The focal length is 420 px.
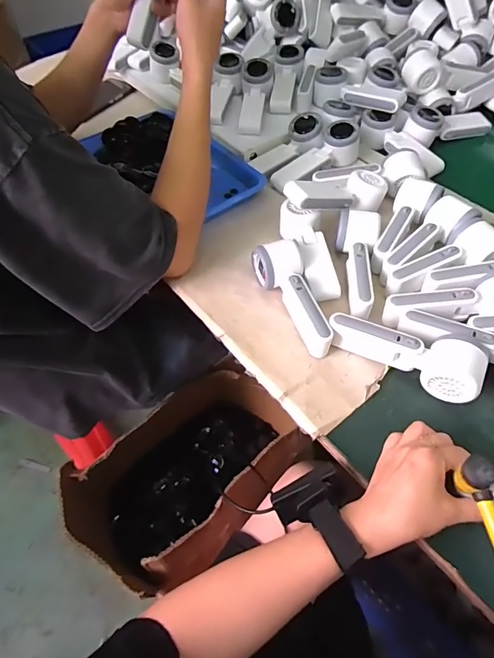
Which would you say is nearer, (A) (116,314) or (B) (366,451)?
(B) (366,451)

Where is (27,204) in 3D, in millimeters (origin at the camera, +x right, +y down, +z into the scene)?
(-211, -120, 400)

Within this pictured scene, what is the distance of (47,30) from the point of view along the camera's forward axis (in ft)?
6.818

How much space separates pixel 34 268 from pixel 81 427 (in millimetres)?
356

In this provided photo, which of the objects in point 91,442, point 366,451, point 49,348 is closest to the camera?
point 366,451

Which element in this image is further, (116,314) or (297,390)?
(116,314)

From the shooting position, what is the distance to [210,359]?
0.821 meters

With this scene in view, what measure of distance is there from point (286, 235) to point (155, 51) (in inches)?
21.25

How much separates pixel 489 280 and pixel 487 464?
0.888 feet

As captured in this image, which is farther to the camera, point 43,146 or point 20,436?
point 20,436

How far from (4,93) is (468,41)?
0.872 metres

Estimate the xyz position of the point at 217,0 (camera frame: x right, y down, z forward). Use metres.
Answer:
(-0.039, -0.444, 0.561)

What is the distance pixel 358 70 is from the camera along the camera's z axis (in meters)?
0.774

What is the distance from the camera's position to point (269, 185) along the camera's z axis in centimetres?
69.2

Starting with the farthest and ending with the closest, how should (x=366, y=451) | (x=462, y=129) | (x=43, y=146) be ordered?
(x=462, y=129)
(x=366, y=451)
(x=43, y=146)

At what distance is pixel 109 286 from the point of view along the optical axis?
0.509 metres

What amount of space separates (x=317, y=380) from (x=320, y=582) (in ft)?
0.662

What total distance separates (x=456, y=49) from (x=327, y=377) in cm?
75.8

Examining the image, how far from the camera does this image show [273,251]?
530 millimetres

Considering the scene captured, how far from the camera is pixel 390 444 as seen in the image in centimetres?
41.1

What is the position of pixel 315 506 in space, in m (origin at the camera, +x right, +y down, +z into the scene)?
(0.062, 0.162, 0.378)

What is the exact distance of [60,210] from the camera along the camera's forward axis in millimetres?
415

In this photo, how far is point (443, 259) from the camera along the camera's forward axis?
526mm
